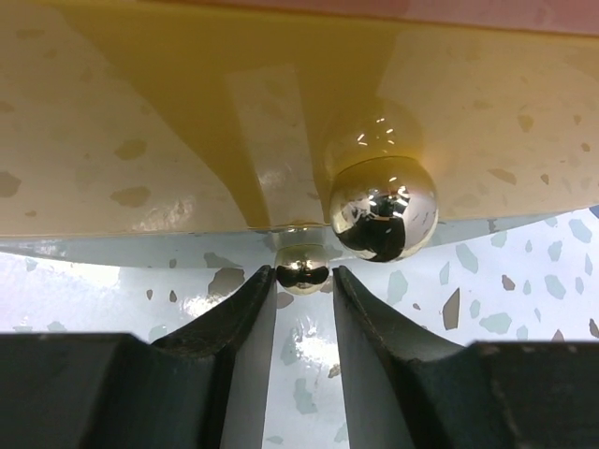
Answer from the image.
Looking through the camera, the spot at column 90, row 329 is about 0.181 m away.
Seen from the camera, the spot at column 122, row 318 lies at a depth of 0.185 m.
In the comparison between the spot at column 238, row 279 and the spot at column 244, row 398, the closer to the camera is the spot at column 244, row 398.
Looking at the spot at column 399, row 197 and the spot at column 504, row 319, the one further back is the spot at column 504, row 319.
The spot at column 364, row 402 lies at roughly 0.066 m from the camera.
